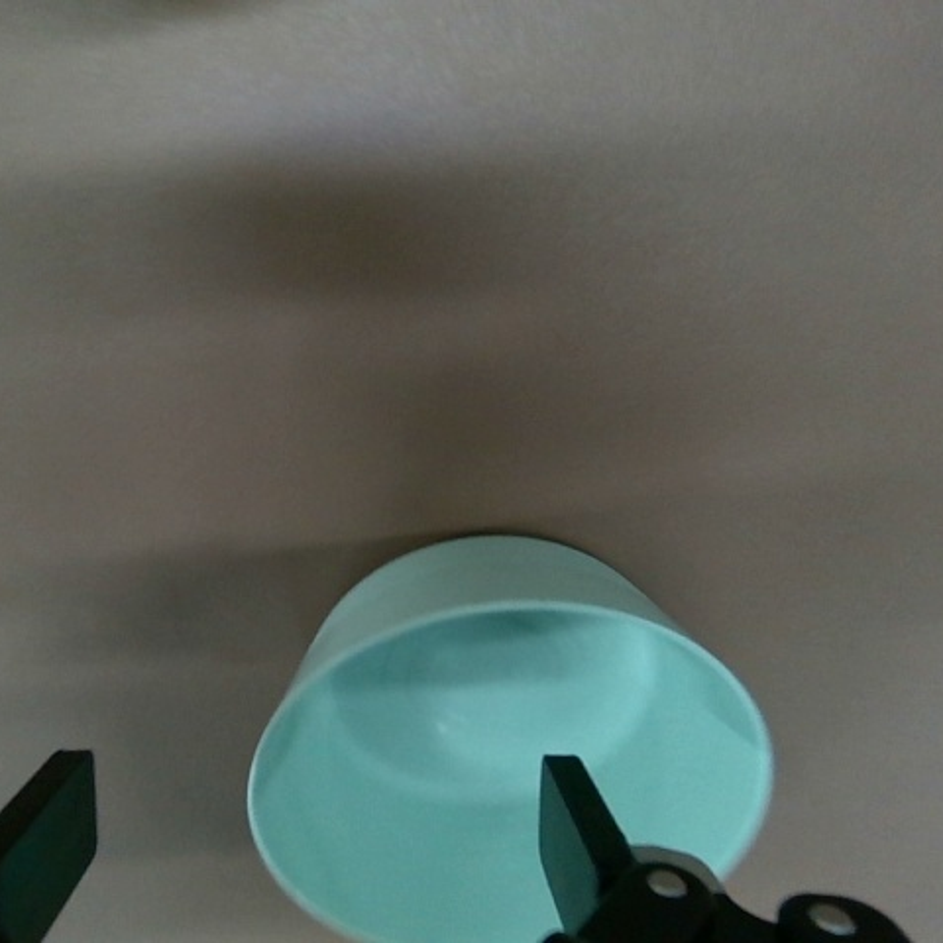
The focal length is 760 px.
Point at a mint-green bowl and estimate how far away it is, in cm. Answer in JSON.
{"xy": [484, 657], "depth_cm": 21.8}
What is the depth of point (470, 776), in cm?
24.1
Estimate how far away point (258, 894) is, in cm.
27.9
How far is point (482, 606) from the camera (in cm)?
16.8
